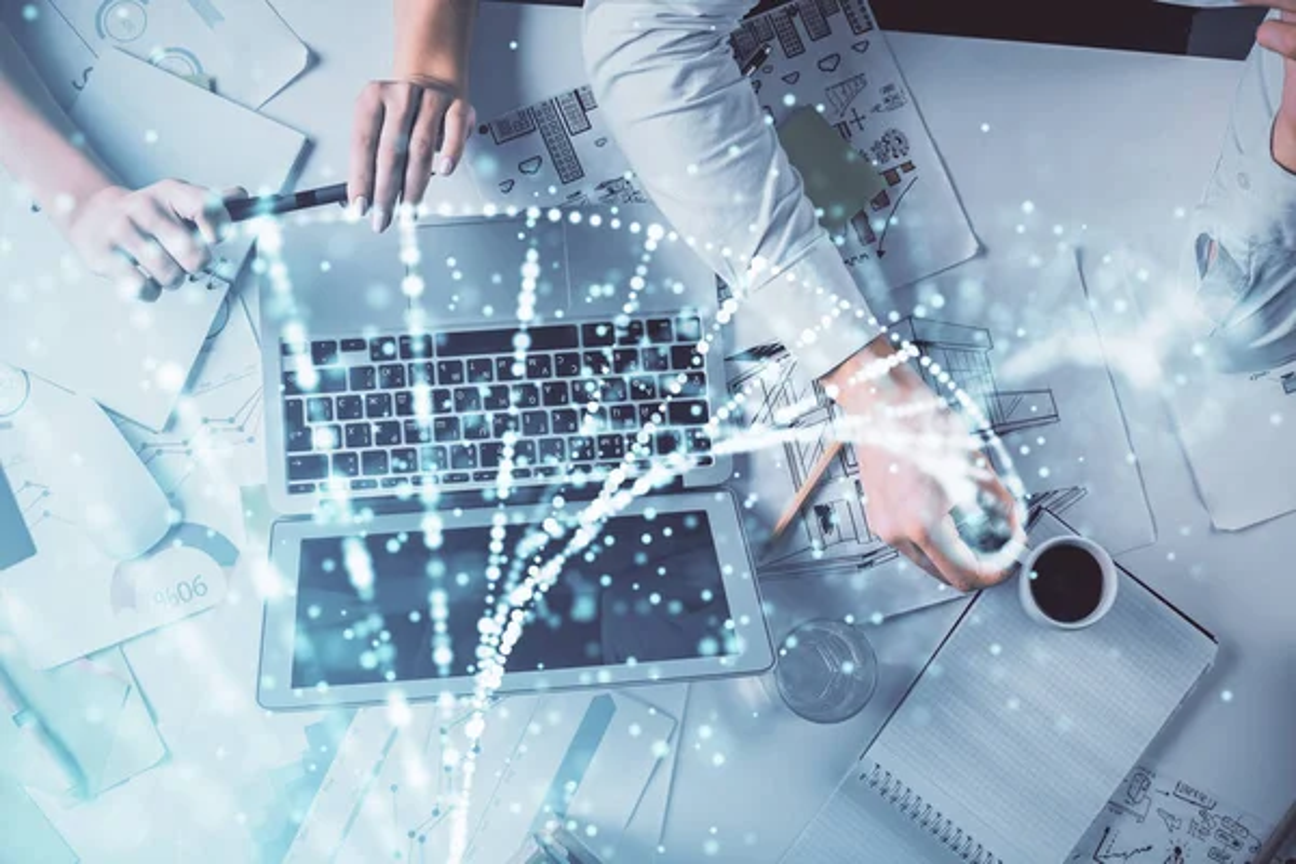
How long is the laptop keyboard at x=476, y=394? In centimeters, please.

My estimate is 26.7 cm.

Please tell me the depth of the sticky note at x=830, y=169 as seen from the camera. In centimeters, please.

That's 103.2 cm.

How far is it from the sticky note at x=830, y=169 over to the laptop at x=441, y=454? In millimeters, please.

It's about 324 mm.

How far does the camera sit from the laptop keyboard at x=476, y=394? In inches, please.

Maybe 38.2 in.

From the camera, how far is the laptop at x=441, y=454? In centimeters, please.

Close to 96.9 cm.

